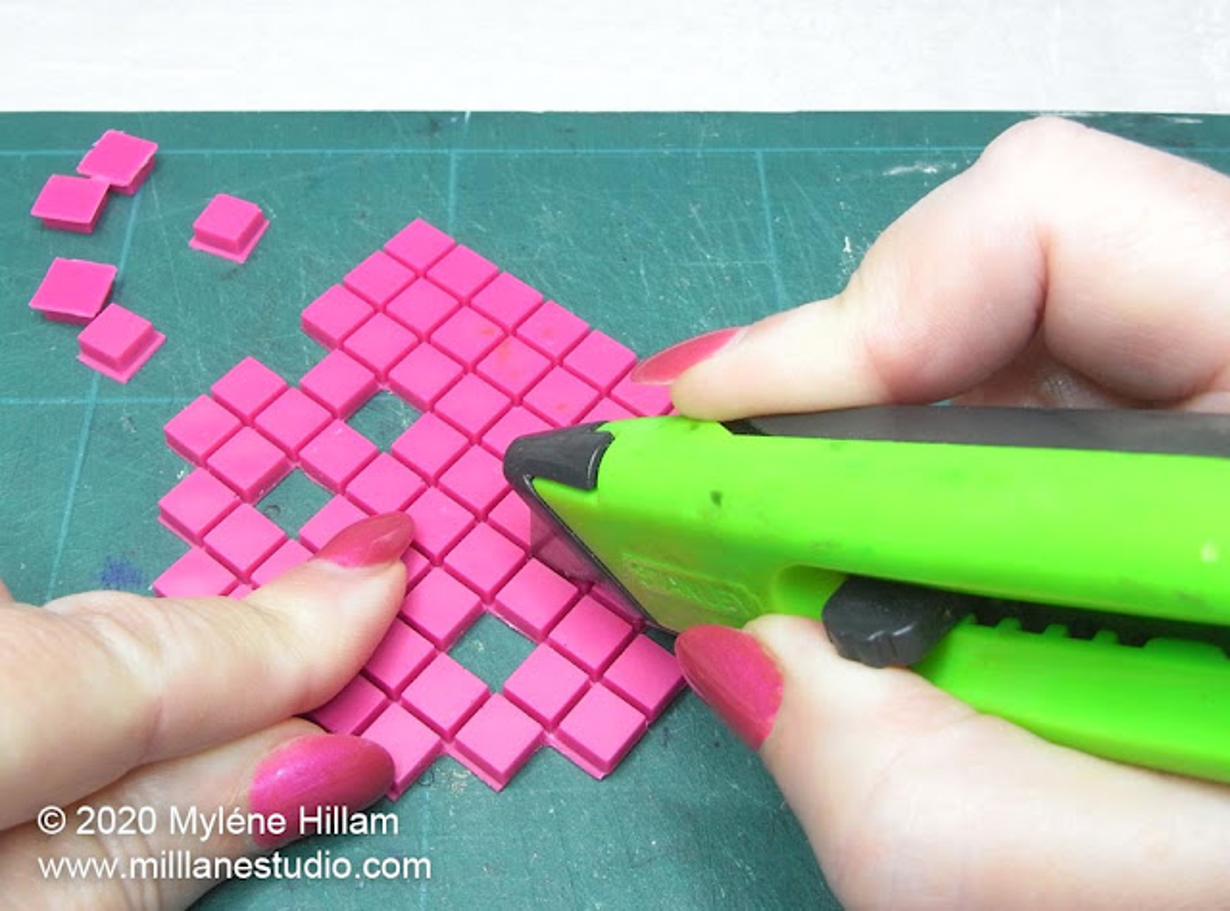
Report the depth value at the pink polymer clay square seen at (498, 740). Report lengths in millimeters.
About 205 mm from the camera.
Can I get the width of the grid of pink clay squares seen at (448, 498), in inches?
Close to 2.5 in.
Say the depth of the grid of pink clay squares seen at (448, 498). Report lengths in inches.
Estimated at 8.6 in.
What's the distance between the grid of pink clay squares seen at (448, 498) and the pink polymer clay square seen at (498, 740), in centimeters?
Somewhere around 3.0 cm.
